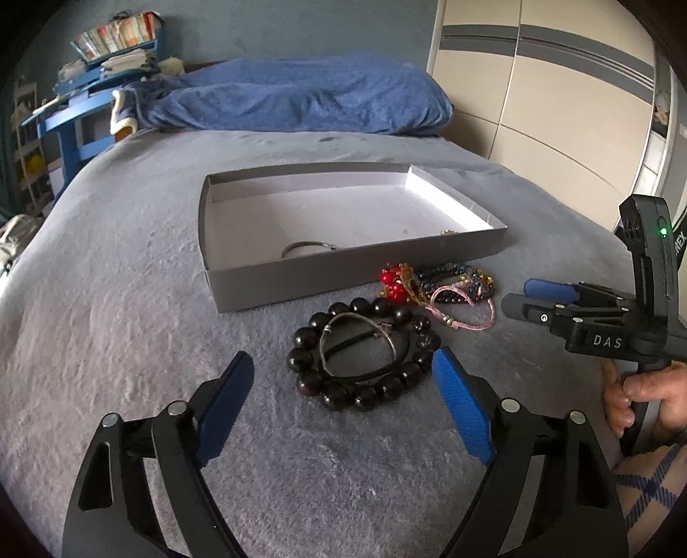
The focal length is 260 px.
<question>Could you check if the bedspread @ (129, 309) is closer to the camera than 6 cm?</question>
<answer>no</answer>
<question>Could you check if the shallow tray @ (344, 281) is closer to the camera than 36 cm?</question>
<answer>yes</answer>
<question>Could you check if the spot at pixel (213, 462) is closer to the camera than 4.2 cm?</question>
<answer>no</answer>
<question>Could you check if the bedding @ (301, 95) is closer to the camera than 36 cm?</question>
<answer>no</answer>
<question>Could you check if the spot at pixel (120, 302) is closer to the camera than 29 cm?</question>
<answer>yes</answer>
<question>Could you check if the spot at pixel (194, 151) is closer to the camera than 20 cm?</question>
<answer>no</answer>
